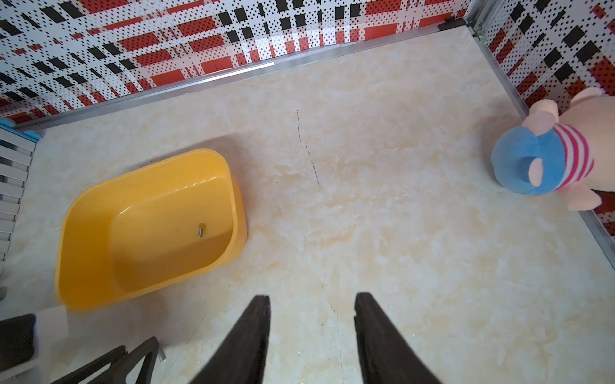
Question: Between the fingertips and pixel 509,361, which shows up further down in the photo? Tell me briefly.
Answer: In the photo, pixel 509,361 appears further down.

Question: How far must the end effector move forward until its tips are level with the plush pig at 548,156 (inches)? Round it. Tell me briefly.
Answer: Around 7 in to go.

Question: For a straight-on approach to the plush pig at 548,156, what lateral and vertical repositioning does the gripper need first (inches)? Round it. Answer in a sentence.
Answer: The move is 11 in right and 0 in up.

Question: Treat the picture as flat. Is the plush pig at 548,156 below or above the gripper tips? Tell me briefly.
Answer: The plush pig at 548,156 appears above the gripper tips in the picture.

